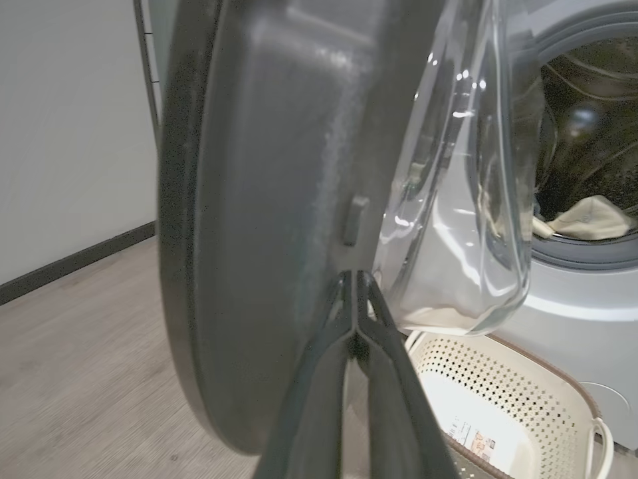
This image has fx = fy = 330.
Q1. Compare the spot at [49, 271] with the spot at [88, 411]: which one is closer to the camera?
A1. The spot at [88, 411].

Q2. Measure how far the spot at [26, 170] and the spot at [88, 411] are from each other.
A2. Roughly 19.9 in.

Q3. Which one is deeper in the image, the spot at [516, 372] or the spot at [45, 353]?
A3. The spot at [45, 353].

